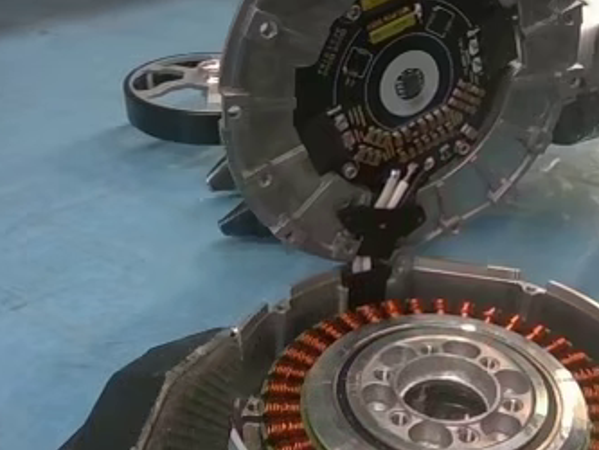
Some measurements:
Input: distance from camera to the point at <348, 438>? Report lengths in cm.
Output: 13.4 cm or so.
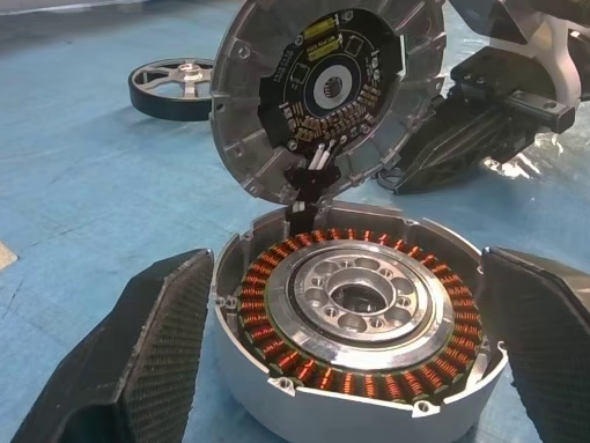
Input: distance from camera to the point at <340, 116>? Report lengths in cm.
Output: 16.6 cm or so.
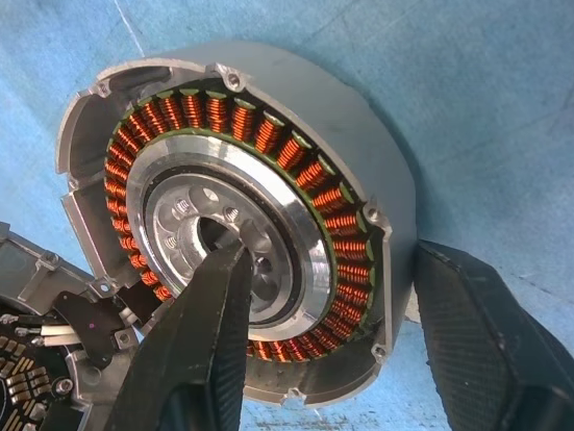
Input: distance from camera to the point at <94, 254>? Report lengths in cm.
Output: 12.8 cm or so.
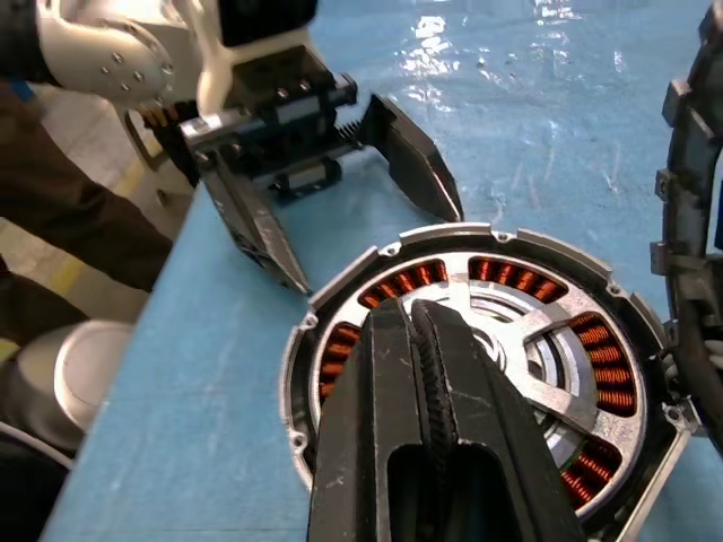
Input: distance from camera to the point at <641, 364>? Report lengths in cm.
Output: 10.3 cm or so.
